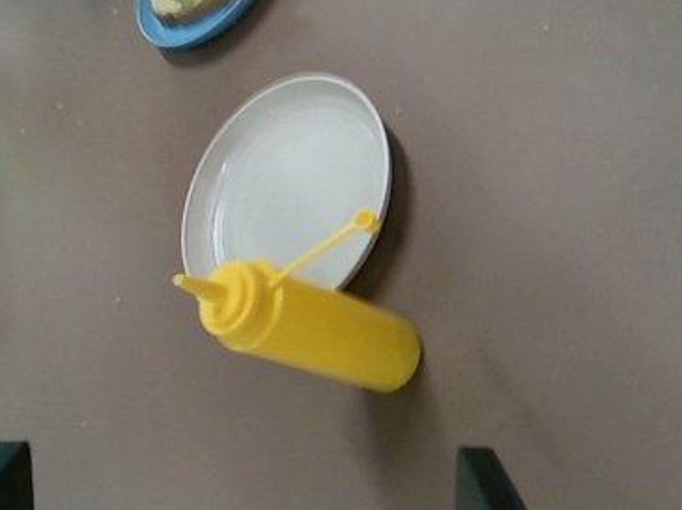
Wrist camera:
gripper advance to level with the yellow squeeze bottle: 179 millimeters
